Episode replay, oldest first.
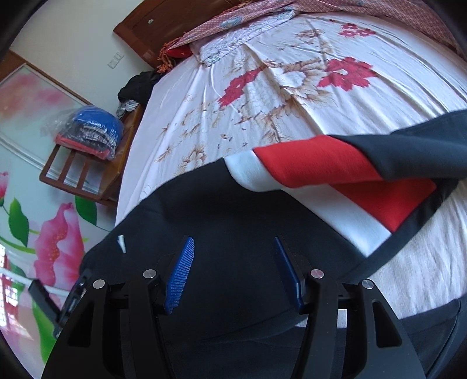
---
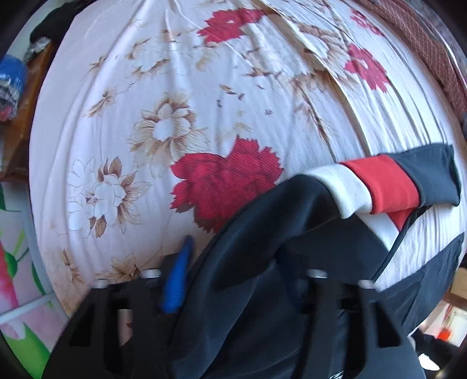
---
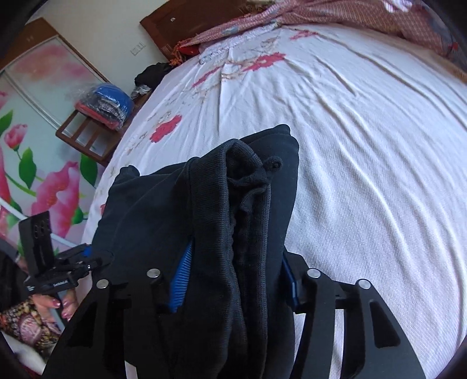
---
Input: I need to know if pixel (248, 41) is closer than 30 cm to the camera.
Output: no
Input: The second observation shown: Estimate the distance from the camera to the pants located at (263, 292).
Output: The depth of the pants located at (263, 292) is 12.9 cm.
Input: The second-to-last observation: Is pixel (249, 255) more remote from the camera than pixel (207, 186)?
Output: no
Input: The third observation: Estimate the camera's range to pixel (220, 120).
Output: From where the picture was taken, pixel (220, 120) is about 26.9 cm away.
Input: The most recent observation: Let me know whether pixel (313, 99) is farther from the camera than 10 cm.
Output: yes
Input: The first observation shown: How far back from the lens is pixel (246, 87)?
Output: From where the picture was taken, pixel (246, 87) is about 30.8 cm away.
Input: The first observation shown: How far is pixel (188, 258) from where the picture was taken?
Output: Measured from the camera, pixel (188, 258) is 10.7 cm away.
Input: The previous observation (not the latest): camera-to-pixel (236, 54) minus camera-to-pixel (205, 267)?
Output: Relative to pixel (205, 267), pixel (236, 54) is further back by 6.8 cm.
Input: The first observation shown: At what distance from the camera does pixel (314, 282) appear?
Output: The camera sees pixel (314, 282) at a depth of 6.9 cm.
